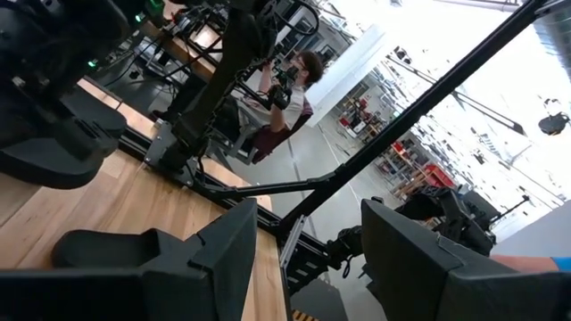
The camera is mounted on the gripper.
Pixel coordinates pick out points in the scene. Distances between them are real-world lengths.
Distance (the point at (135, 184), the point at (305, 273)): 59.7 centimetres
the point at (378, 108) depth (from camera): 533.8 centimetres
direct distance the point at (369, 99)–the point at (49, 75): 553.1 centimetres
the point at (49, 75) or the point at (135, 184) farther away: the point at (135, 184)
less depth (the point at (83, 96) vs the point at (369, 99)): the point at (83, 96)
